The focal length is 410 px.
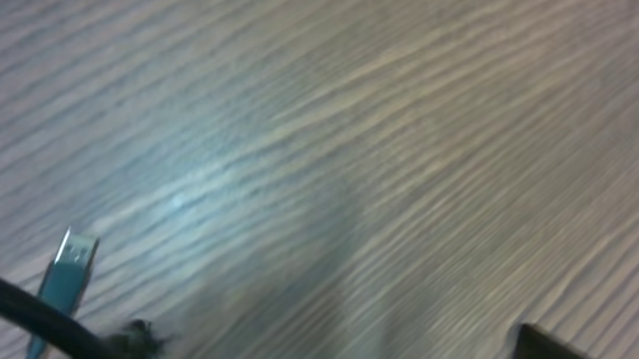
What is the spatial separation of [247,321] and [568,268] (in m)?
0.187

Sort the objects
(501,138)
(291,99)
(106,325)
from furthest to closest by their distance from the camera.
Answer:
(501,138) → (291,99) → (106,325)

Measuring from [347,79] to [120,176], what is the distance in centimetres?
12.6

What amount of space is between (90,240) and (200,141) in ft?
0.219

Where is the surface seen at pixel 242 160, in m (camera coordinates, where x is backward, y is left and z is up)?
(-0.211, 0.039, 0.009)

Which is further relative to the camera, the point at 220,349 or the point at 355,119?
the point at 355,119

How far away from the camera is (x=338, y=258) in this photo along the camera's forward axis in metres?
0.210

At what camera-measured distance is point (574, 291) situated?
0.233 m

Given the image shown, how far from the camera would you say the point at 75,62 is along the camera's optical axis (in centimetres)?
20.5

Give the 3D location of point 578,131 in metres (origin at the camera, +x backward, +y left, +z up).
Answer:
(-0.255, -0.166, 0.031)

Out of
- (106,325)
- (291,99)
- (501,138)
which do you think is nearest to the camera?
(106,325)

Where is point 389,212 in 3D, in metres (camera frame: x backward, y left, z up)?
(-0.220, -0.038, -0.018)

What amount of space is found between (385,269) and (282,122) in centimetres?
9.4

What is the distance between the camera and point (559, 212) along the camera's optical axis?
0.241 m

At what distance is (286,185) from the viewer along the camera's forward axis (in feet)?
0.697

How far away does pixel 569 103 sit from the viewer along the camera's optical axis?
0.845 ft

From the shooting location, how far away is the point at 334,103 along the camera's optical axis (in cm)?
22.6

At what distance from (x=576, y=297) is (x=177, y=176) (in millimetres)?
233

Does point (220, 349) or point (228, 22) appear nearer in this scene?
point (220, 349)

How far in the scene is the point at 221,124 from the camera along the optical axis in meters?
0.212

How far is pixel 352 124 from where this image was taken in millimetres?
226

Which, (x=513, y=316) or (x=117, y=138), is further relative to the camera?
(x=513, y=316)

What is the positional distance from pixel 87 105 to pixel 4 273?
0.269ft
